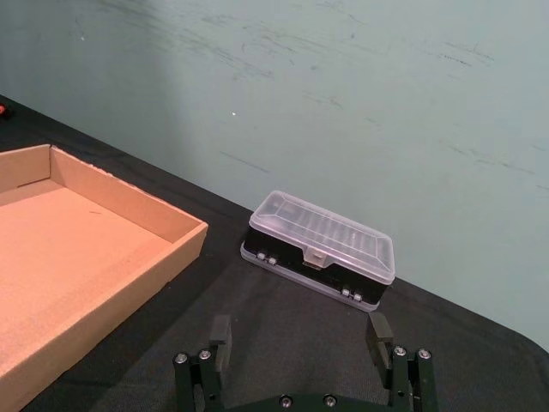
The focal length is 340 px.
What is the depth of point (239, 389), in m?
0.23
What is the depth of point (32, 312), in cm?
23.2
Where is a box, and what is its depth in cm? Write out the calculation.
Location: (330, 253)
Edges: (249, 220), (393, 280)
Apparent size = sqrt((393 - 249)^2 + (280 - 220)^2) = 156 px
Actual size ≈ 15.0 cm
Depth = focal length * actual size / apparent size = 340 * 15.0 / 156 = 32.7 cm
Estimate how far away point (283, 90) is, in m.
0.65
